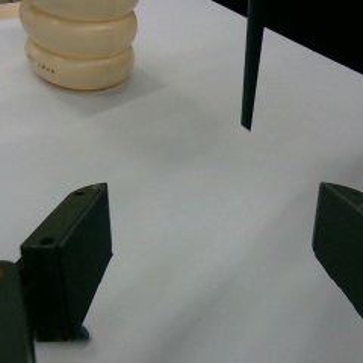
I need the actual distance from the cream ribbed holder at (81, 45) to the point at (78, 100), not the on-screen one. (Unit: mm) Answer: 49 millimeters
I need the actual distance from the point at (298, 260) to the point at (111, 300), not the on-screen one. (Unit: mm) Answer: 125 millimeters
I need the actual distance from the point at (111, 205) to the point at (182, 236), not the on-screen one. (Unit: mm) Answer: 53 millimeters
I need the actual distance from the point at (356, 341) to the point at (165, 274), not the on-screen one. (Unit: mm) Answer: 118 millimeters
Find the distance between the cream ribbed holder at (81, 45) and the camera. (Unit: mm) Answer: 272 millimeters
